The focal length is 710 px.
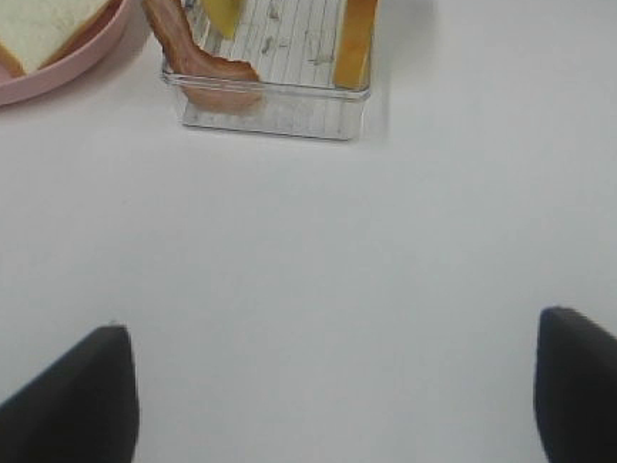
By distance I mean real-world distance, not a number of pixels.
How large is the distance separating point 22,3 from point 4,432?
474 mm

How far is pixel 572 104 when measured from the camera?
1.617 feet

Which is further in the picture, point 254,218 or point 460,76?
point 460,76

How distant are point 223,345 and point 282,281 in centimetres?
4.9

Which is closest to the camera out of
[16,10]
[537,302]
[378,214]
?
[537,302]

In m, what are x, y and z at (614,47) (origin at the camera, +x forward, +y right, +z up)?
(0.530, 0.232, 0.139)

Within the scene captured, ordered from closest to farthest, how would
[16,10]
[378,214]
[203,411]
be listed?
[203,411], [378,214], [16,10]

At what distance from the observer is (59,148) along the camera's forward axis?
45.6 cm

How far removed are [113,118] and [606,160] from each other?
32.6cm

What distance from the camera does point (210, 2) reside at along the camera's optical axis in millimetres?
504

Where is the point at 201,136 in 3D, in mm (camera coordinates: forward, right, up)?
(466, -70, 63)

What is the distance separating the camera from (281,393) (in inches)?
14.32

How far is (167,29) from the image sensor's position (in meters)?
0.431

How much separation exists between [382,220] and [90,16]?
26.4 cm

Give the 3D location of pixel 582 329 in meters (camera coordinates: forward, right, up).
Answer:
(0.108, 0.041, -0.015)

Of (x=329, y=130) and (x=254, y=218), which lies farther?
(x=329, y=130)

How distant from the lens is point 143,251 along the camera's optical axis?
0.412 metres

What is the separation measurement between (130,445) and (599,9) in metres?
0.551

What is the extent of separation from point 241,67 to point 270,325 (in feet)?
0.588

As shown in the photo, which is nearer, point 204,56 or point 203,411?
point 203,411

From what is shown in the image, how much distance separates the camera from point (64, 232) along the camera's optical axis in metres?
0.418

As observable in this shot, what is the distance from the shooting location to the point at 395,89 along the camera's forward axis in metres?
0.498

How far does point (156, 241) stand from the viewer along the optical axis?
0.416m
